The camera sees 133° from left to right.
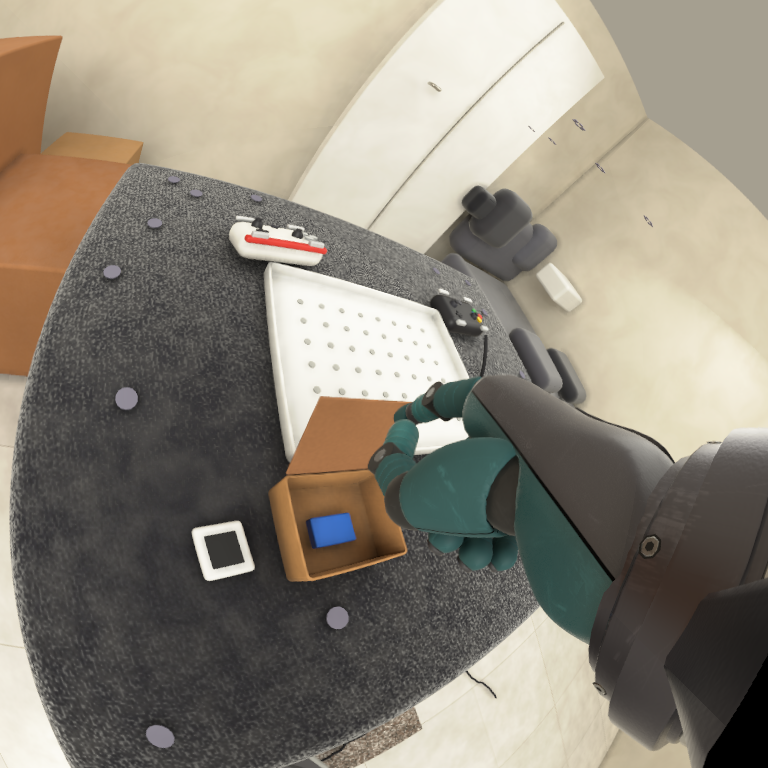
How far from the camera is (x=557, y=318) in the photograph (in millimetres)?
2550

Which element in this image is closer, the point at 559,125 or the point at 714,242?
the point at 714,242

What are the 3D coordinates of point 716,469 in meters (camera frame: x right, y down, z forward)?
(0.050, 0.013, 0.030)

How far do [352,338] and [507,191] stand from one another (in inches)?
84.78

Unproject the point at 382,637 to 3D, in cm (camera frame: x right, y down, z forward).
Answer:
(-0.2, 31.3, 32.5)

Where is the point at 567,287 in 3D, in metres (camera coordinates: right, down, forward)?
(1.382, -0.727, 2.155)

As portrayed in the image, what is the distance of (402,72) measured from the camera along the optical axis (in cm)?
121.0

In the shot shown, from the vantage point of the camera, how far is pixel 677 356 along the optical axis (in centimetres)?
173.0

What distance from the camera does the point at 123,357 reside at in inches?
12.38

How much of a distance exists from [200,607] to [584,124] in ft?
11.07

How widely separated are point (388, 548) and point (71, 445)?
38.6 cm

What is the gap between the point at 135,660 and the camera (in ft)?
0.54

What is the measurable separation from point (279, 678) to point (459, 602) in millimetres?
287

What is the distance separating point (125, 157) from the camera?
935 mm

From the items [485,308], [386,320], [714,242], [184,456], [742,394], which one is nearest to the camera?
[184,456]

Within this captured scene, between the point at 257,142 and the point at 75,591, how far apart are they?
224.1cm

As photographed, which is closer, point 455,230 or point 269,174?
point 269,174

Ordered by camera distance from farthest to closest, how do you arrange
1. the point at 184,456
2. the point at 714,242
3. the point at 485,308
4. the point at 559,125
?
the point at 559,125 → the point at 714,242 → the point at 485,308 → the point at 184,456

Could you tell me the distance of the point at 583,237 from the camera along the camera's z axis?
7.655ft

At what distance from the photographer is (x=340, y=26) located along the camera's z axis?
102.0 centimetres

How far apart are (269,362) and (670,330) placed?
2660 millimetres

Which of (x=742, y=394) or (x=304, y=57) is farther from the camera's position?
(x=742, y=394)

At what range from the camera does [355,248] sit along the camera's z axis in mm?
775
